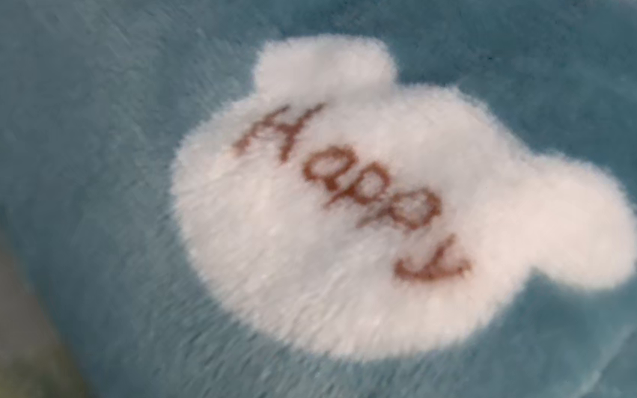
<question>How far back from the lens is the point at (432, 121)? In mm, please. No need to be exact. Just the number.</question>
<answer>92</answer>
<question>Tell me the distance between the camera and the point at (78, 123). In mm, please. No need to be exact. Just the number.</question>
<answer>106</answer>
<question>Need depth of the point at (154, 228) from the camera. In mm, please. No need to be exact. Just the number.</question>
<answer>92</answer>
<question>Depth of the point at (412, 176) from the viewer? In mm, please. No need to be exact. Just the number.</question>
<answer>87</answer>
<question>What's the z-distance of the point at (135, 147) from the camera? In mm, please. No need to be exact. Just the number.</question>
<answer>100</answer>
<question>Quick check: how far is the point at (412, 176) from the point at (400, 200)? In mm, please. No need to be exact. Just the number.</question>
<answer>5</answer>
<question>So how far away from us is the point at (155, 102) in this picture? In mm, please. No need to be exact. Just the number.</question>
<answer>104</answer>
